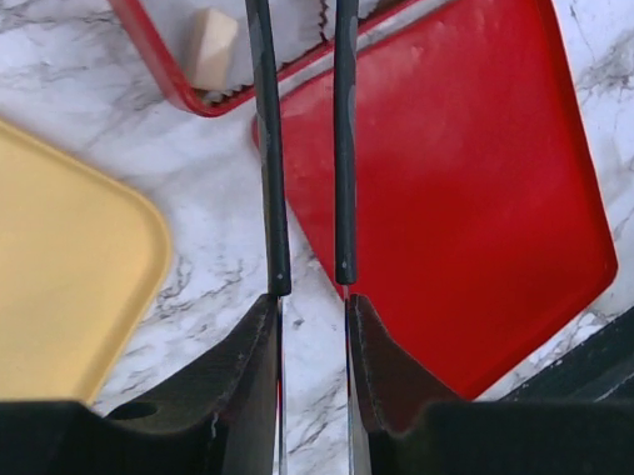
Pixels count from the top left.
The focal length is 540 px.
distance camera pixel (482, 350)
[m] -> 0.385m, roughly.
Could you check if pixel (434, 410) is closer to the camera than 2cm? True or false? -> false
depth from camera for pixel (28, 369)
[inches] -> Around 10.6in.
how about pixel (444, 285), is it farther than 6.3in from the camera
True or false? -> true
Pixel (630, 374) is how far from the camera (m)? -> Close to 0.464m.
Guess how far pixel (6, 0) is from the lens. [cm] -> Its depth is about 23.1cm.
